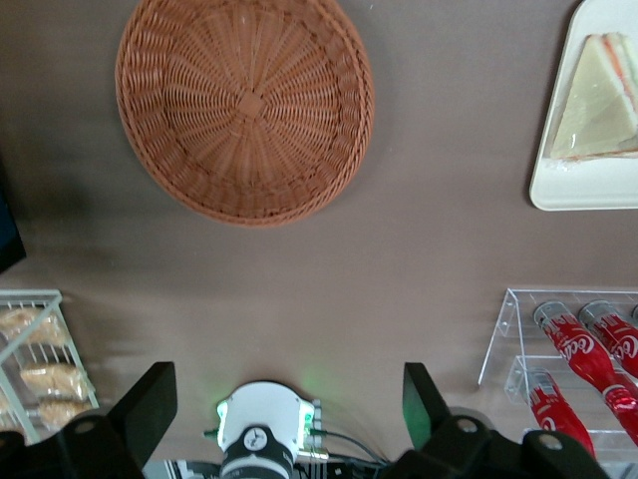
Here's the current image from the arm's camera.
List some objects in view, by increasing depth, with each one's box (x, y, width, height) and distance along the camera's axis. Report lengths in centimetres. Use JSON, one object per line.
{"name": "wrapped sandwich", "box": [550, 33, 88, 127], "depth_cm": 45.6}
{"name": "brown wicker basket", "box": [116, 0, 258, 227], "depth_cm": 48.5}
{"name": "white rectangular tray", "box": [530, 0, 108, 211], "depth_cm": 53.4}
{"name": "red cola bottle", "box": [527, 368, 68, 89], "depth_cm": 53.7}
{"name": "red cola bottle", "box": [579, 300, 59, 77], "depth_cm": 56.5}
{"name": "white wire basket", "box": [0, 289, 99, 155], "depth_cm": 60.9}
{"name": "packaged bread roll", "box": [0, 307, 71, 40], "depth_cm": 62.5}
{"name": "packaged bread roll", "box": [20, 363, 72, 38], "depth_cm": 68.3}
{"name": "clear acrylic bottle rack", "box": [478, 289, 160, 188], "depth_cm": 68.7}
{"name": "packaged bread roll", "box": [38, 399, 54, 32], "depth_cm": 71.4}

